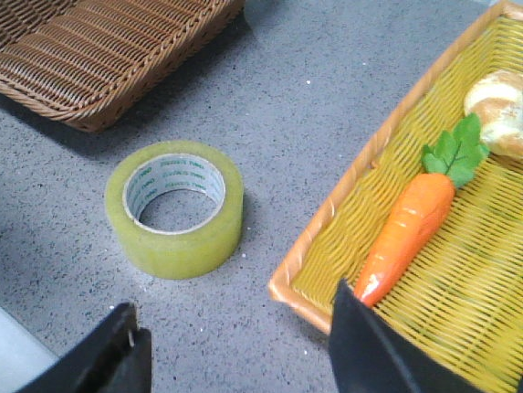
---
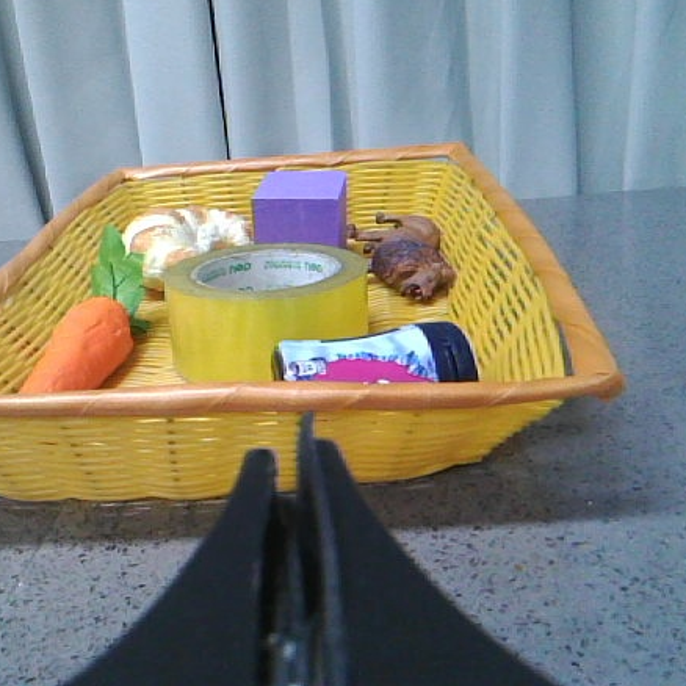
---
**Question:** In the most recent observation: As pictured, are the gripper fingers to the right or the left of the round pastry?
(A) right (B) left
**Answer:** A

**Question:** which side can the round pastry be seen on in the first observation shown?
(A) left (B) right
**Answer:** B

